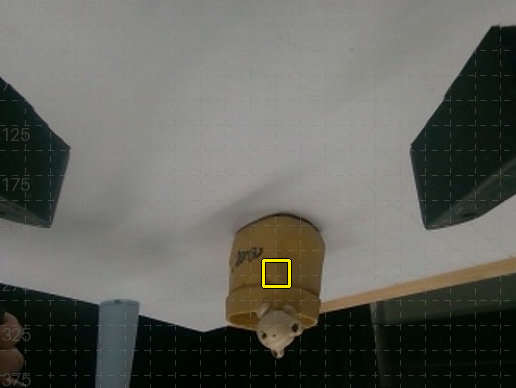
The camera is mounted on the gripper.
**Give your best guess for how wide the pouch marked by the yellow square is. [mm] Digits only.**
72

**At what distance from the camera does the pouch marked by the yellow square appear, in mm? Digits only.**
263

